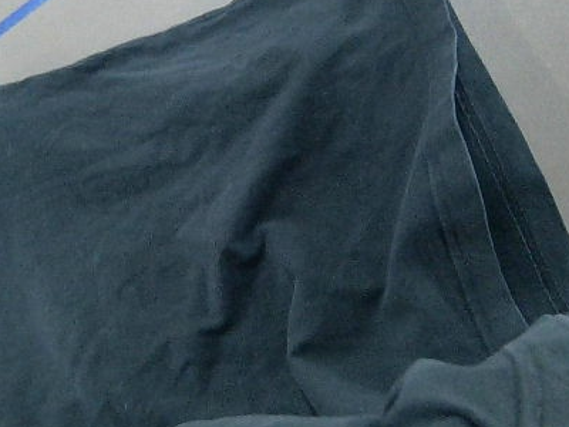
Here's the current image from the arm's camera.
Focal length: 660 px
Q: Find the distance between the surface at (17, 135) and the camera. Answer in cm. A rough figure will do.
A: 43
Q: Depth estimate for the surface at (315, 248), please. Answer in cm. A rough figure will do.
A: 37
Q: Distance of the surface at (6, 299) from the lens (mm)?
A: 410
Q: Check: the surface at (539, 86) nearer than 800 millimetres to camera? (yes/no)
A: yes
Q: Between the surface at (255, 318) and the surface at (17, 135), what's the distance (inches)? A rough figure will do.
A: 8
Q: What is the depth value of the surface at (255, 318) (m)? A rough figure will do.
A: 0.37
